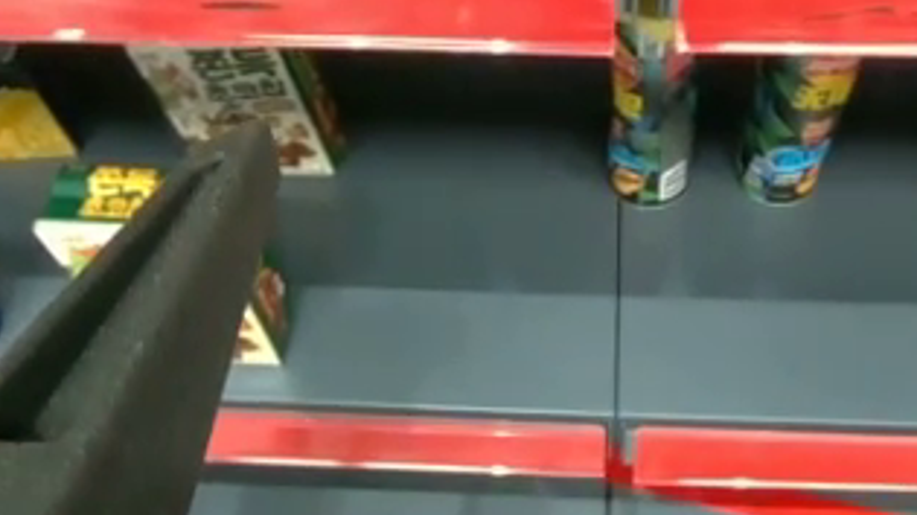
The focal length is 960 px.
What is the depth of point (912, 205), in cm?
76.5
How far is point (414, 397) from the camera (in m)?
0.662
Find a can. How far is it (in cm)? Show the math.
Pixel: (802, 88)
Endpoints: (750, 115), (832, 136)
Apparent size = √((832 - 750)² + (136 - 115)²) = 85 px
Physical size ≈ 6.1 cm
Distance = focal length · physical size / apparent size = 960 · 6.1 / 85 = 68.9 cm
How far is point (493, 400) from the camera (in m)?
0.661
